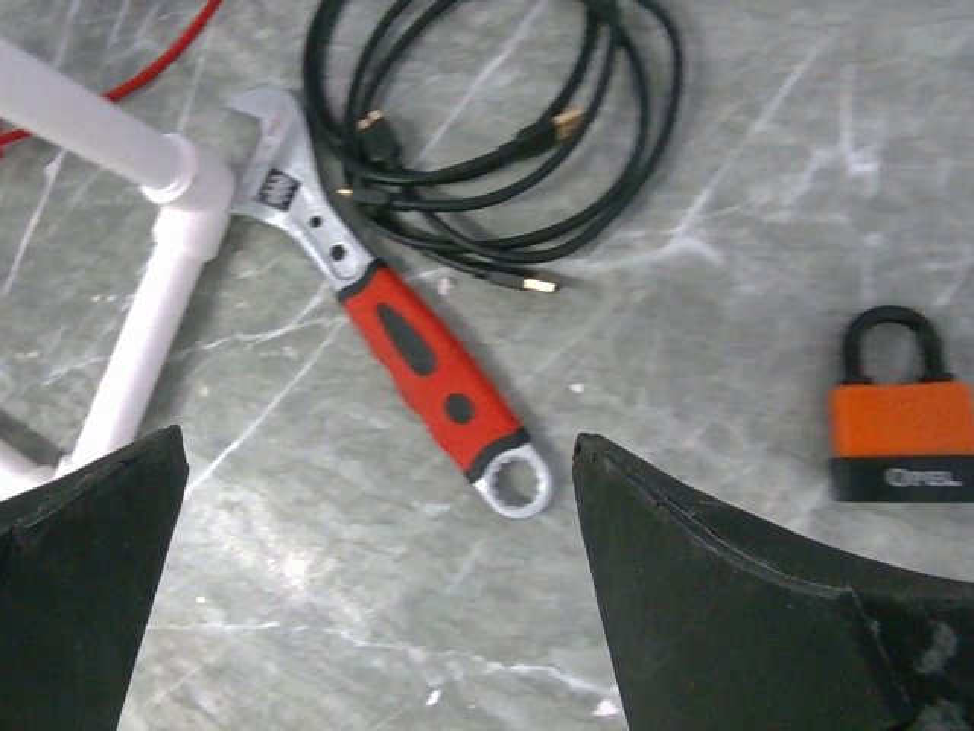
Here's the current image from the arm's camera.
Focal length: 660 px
What length does the orange padlock have in inches? Answer in a sentence.
The true length of the orange padlock, not its pixel size, is 3 in.
Let me know the depth of the adjustable wrench. Answer in inches. Answer in a sentence.
The distance from the camera to the adjustable wrench comes out to 11 in.
I'm wondering how far the orange padlock near column 912, row 457 is from the adjustable wrench near column 454, row 399. Answer in inches. Answer in a sentence.
A straight line from the adjustable wrench near column 454, row 399 to the orange padlock near column 912, row 457 would be 7 in long.
